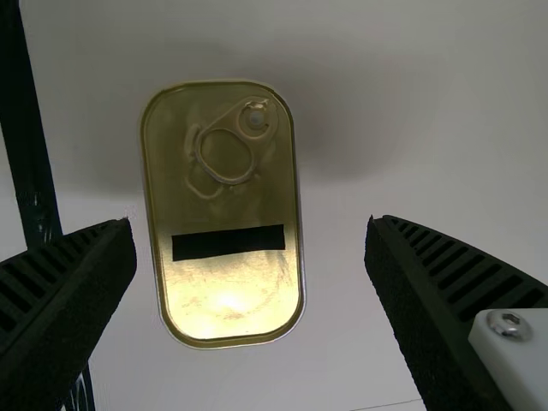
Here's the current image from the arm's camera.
the spot at <397, 169> camera range	0.180 m
the spot at <449, 76>/the spot at <229, 302> closer to camera	the spot at <229, 302>
camera-to-spot at <417, 348> distance	0.077 m
depth at the spot at <19, 199>	0.163 m
camera range to the spot at <521, 98>	0.181 m
the spot at <403, 203> camera depth	0.183 m
